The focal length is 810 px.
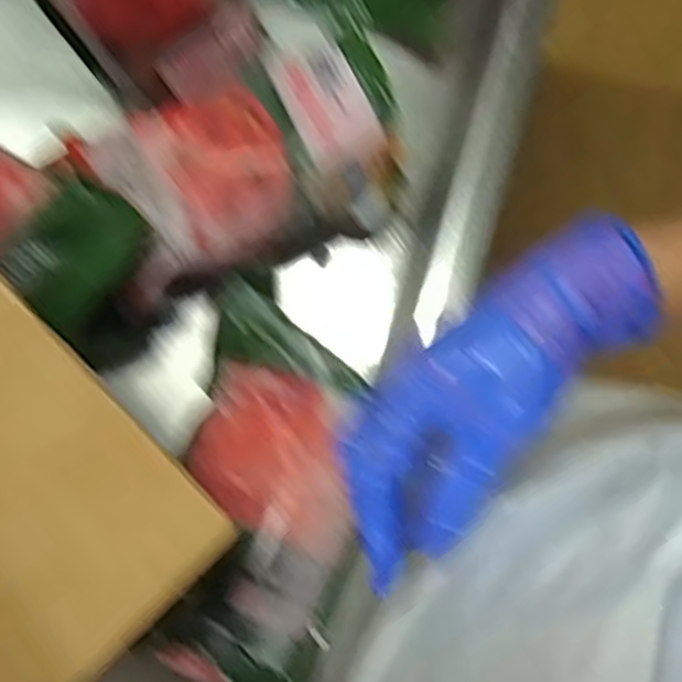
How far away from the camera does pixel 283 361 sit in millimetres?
498

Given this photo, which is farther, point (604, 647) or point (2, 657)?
point (2, 657)

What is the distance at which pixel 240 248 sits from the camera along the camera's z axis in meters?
0.503

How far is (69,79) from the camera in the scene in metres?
0.576

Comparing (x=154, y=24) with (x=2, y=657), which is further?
(x=154, y=24)

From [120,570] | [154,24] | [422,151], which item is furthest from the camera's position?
[422,151]

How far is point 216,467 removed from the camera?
0.476 metres

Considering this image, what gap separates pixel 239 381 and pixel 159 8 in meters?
0.229

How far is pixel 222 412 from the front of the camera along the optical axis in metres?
0.499

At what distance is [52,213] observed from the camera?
1.671 feet

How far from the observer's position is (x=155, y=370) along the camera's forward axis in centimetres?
55.0

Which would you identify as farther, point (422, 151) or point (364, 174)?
point (422, 151)

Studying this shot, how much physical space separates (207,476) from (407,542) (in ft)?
0.555

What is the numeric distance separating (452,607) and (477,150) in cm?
32.4

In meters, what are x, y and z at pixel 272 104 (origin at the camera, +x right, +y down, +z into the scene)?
(-0.043, -0.145, 0.493)

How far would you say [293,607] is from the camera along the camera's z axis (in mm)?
449

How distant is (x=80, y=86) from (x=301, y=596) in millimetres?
384

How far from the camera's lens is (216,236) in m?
0.494

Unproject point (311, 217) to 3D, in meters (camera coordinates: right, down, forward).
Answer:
(-0.020, -0.077, 0.505)

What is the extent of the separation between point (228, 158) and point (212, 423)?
16.3 cm

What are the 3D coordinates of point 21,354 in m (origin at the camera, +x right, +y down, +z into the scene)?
(-0.128, 0.005, 0.319)

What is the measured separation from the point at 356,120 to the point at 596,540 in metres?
0.317

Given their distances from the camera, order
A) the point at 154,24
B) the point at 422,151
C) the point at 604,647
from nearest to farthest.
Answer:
the point at 604,647 < the point at 154,24 < the point at 422,151
